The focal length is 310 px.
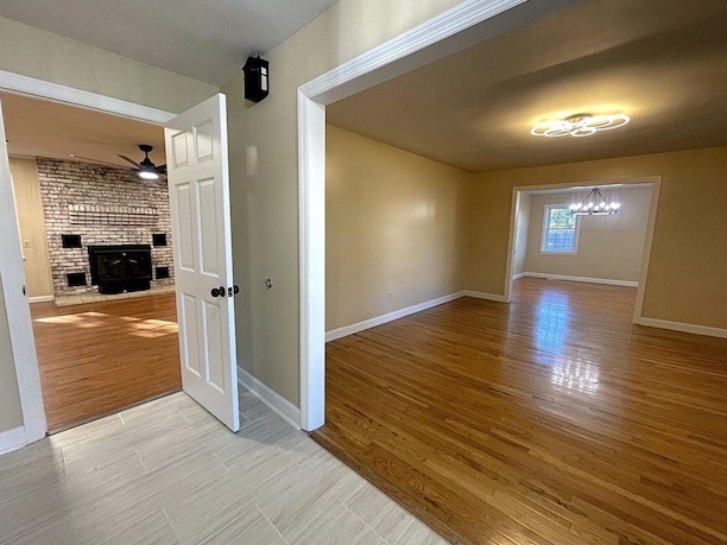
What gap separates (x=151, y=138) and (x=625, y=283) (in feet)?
32.7

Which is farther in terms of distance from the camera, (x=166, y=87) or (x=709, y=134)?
(x=709, y=134)

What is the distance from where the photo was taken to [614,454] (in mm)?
1911

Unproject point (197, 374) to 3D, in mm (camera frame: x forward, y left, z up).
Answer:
(2309, 1246, -770)

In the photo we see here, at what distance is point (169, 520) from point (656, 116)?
4.76m

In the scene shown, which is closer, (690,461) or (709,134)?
(690,461)

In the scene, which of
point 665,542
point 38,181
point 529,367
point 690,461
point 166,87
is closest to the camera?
point 665,542

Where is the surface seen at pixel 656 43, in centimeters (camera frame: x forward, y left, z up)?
(178, -169, 132)

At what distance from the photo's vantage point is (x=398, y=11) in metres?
1.33

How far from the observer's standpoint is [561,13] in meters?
1.55

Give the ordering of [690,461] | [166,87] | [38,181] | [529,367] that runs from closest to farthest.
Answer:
[690,461], [166,87], [529,367], [38,181]

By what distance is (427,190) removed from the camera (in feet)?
16.3

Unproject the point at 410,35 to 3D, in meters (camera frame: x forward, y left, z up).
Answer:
(1.28, -0.20, 0.99)

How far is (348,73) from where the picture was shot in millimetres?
1545

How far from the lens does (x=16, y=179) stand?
5.07m

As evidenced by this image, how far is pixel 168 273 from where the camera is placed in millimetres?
6861

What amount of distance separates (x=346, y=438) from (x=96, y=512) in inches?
50.5

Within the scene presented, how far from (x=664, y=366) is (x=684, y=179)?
9.00 ft

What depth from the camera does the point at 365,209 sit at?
12.9ft

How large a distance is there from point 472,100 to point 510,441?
2.63 meters

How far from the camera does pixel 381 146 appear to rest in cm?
404

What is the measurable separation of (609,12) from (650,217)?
4.14 metres

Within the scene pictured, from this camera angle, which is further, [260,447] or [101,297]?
[101,297]
